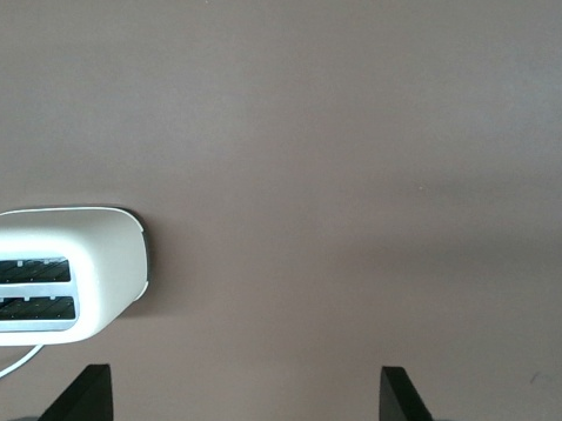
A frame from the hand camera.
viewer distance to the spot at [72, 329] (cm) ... 48.2
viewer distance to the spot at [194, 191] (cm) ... 61.4
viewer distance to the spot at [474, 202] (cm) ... 60.4
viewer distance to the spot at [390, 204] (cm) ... 60.8
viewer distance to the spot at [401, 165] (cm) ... 60.0
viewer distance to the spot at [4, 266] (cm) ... 51.5
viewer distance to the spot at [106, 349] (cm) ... 65.3
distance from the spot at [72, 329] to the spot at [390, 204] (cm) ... 41.5
